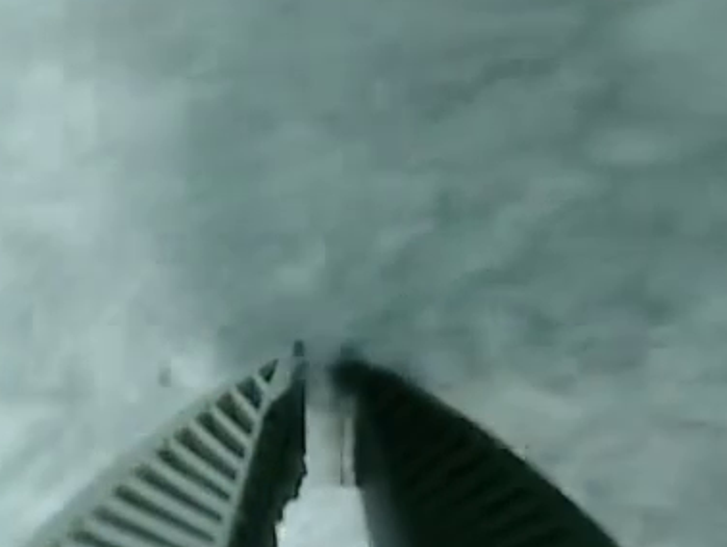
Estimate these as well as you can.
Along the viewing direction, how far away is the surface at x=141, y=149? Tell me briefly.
Roughly 137 millimetres.
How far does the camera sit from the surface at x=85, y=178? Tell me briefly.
Maybe 139 millimetres.
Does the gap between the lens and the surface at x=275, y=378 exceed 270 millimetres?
Nope.
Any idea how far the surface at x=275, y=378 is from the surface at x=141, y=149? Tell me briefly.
Roughly 42 millimetres.
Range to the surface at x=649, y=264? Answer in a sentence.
The camera is 130 millimetres from the surface at x=649, y=264.
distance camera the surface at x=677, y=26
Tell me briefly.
Roughly 121 millimetres from the viewpoint.
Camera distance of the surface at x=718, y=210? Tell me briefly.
About 126 millimetres.
